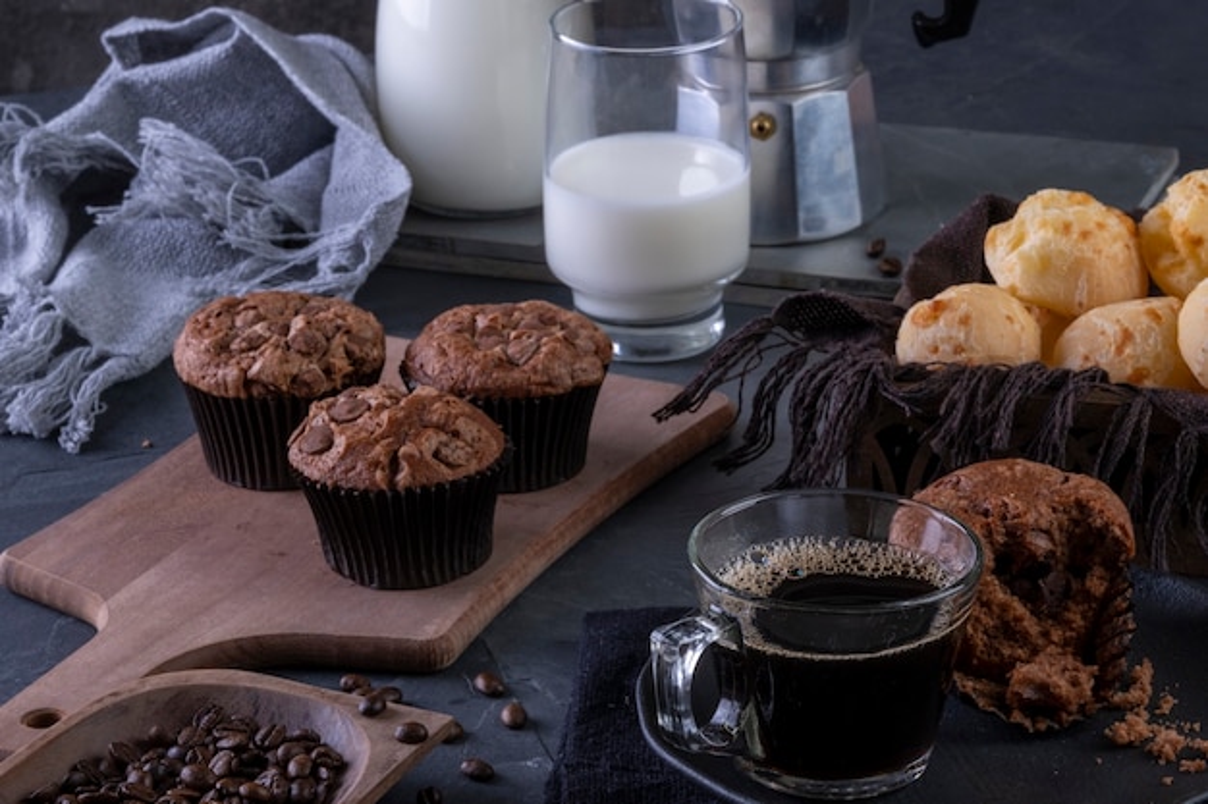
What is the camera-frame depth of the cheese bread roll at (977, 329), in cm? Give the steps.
Edges: (897, 330), (1041, 331)
True size across the line of sight ≈ 4.5 cm
Size in the image = sqrt((1041 - 897)^2 + (331 - 330)^2) = 144 px
Focal length ≈ 2980 px
Distance from the camera = focal length * true size / size in the image = 2980 * 4.5 / 144 = 93.1 cm
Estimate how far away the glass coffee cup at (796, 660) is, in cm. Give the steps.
Edges: (649, 639), (960, 639)
True size across the line of sight ≈ 8.4 cm
Size in the image = 960 - 649 = 311 px
Distance from the camera = focal length * true size / size in the image = 2980 * 8.4 / 311 = 80.5 cm
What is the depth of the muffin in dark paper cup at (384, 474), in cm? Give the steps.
Edges: (287, 455), (505, 455)
True size across the line of sight ≈ 6.8 cm
Size in the image = 505 - 287 = 218 px
Distance from the camera = focal length * true size / size in the image = 2980 * 6.8 / 218 = 93.0 cm
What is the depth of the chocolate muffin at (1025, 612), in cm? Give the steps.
Edges: (1027, 460), (1027, 730)
True size across the line of sight ≈ 7.7 cm
Size in the image = 730 - 460 = 270 px
Distance from the camera = focal length * true size / size in the image = 2980 * 7.7 / 270 = 85.0 cm
